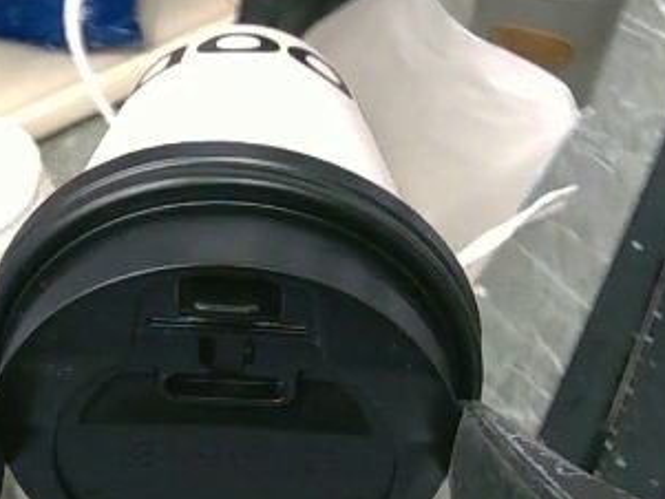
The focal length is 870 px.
Point (363,491) or point (252,237), which one's closer? Reply in plain English. Weighing point (252,237) against point (363,491) for camera distance, the nearer is point (252,237).
From where this photo was taken, how far away is point (197,372)? Answer in centimeters. Reply in plain English. Measured from the camera, point (197,372) is 13.3 cm away.
Range to point (20,288)? Answer in centimeters. Reply in plain English. Point (20,288) is at a depth of 13.4 cm.
What is the distance between the camera and point (89,418)? Answer in centimeters. Reply in plain English. Point (89,418) appears at a camera distance of 13.7 cm.
How far away from the viewer does point (403,431) sit? Answer in centimeters. Reply in plain English. From the lens, point (403,431) is about 14.1 cm away.
Estimate how far from the lens point (328,266) is. Answer in centimeters. Reply in plain English. Along the camera's viewing axis, point (328,266) is 12.7 cm out.
